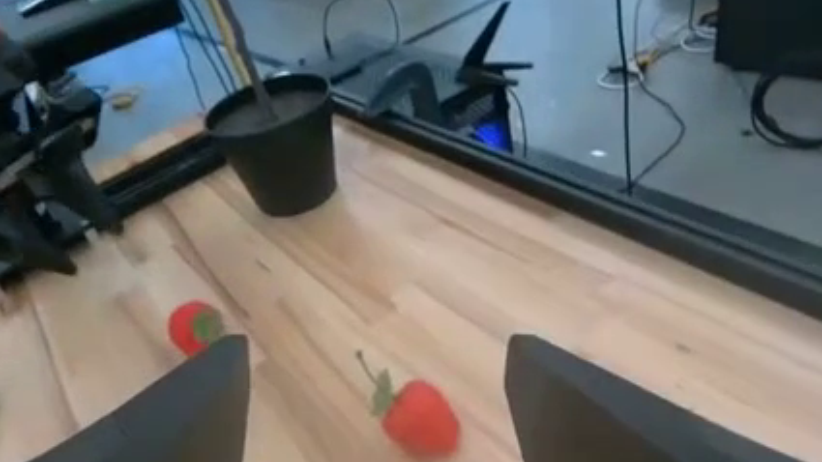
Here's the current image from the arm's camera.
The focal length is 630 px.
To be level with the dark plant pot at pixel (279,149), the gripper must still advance 43 cm.
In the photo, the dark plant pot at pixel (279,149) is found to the left of the gripper.
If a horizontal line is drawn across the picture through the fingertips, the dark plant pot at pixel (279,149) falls above it.
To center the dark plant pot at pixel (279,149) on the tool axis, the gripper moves 5 cm left and 5 cm down.
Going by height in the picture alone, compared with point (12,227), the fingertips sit lower.
